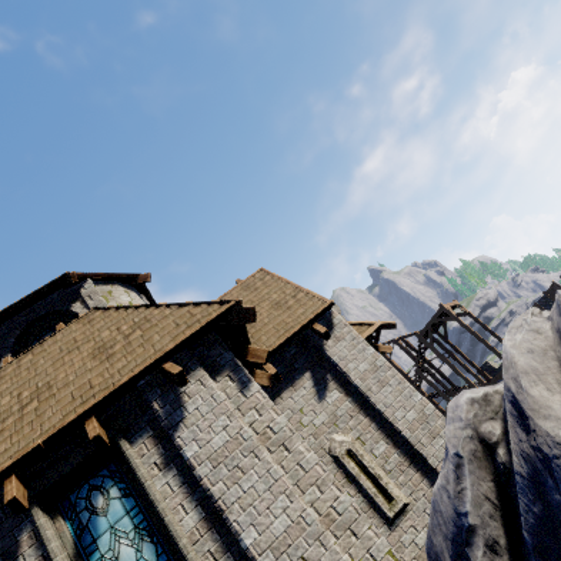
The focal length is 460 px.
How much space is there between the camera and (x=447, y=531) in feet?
21.1

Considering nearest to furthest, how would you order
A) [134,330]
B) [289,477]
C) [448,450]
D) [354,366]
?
[448,450], [289,477], [134,330], [354,366]

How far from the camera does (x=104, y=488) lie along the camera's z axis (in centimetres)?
759

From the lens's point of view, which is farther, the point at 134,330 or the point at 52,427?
the point at 134,330

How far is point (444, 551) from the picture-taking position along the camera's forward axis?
642cm

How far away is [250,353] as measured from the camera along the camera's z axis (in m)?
9.56

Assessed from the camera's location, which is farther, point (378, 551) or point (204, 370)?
point (204, 370)

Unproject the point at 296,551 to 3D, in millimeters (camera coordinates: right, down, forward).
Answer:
(244, 3661, 6609)

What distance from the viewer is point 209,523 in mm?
7068

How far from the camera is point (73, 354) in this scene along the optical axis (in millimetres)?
9366

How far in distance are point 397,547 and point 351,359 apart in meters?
3.81

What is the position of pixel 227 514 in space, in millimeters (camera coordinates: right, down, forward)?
(-719, 3291, 6909)

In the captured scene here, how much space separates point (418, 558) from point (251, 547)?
4.30m

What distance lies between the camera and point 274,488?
703 cm

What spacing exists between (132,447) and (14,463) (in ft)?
5.20

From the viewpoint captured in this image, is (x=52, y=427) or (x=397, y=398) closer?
(x=52, y=427)

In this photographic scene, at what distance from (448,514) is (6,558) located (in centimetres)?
618

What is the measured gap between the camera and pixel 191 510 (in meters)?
7.17

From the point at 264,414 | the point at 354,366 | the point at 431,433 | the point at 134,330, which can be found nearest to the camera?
the point at 264,414

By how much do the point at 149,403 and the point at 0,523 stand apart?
8.19 feet

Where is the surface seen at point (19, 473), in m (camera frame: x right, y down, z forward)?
(-3.84, 2.82, 7.37)

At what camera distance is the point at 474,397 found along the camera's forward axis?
6.81m

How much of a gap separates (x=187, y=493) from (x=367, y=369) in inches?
204
